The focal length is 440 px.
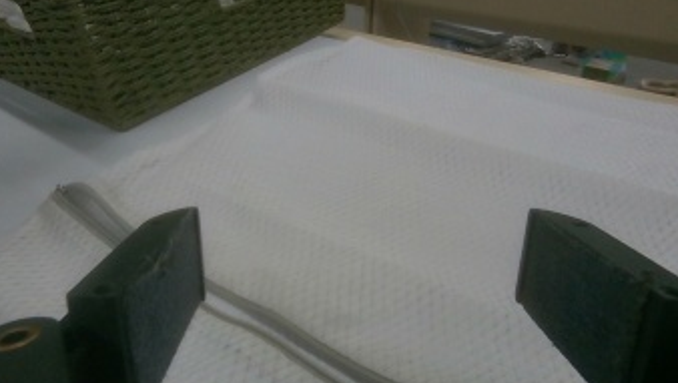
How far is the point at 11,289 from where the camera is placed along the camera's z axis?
0.24 m

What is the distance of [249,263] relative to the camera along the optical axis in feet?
0.83

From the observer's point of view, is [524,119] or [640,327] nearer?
[640,327]

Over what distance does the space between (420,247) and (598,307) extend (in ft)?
0.61

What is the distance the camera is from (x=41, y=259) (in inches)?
10.06

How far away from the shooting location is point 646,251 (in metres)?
0.26

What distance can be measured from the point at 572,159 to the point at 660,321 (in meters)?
0.30

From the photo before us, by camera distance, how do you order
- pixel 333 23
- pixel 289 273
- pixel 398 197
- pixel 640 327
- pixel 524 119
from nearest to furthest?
1. pixel 640 327
2. pixel 289 273
3. pixel 398 197
4. pixel 524 119
5. pixel 333 23

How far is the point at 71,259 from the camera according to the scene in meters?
0.26

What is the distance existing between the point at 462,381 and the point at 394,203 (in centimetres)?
12.9

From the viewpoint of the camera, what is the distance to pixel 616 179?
12.39 inches

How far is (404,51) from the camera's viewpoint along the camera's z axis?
0.50 m

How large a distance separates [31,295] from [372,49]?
0.41m

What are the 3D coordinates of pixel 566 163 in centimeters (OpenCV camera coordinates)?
(16.8, -2.1, 33.0)

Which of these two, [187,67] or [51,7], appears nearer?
[51,7]

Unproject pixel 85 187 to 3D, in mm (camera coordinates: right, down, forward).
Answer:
(-175, -3, 291)

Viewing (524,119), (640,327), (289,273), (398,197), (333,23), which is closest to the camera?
(640,327)

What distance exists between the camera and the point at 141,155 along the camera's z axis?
1.118 feet

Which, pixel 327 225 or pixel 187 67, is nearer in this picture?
pixel 327 225

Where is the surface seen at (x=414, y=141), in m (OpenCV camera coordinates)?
(0.060, -0.040, 0.354)

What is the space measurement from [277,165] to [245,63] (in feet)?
0.64

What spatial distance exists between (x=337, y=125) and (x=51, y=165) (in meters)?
0.24

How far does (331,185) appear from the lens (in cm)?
31.1
